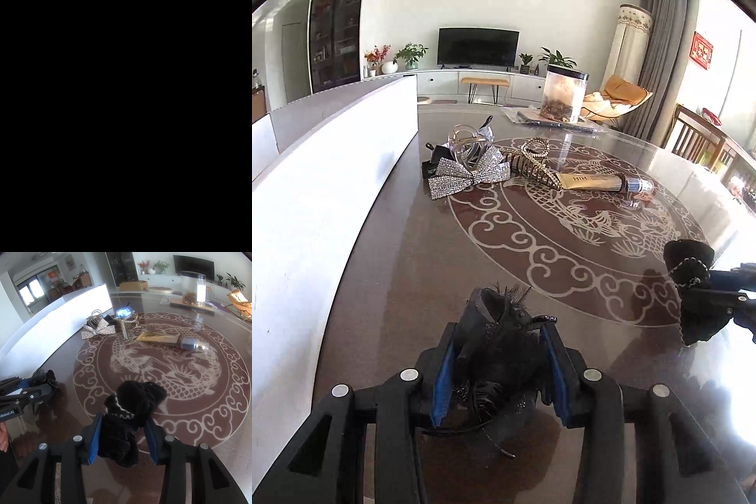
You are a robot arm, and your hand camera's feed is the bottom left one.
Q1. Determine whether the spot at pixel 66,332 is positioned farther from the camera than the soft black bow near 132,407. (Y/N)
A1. Y

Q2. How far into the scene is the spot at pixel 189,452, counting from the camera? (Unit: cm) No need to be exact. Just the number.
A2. 6

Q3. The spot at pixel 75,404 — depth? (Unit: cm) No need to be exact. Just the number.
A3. 17

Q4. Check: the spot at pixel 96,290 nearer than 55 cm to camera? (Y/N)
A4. Y

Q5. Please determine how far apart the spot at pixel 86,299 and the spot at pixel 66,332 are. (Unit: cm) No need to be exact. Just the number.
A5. 12

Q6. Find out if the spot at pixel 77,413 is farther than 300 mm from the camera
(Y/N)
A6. N

